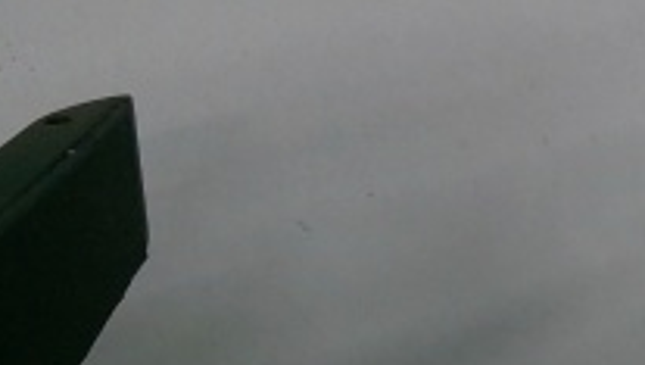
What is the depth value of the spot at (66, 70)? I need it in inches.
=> Its depth is about 5.3 inches.
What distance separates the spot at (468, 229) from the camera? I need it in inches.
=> Its depth is about 5.0 inches.
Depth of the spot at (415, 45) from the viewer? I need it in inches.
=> Depth: 5.5 inches.
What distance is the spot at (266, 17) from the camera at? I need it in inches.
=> That's 5.5 inches.
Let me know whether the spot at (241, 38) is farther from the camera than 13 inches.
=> Nope.
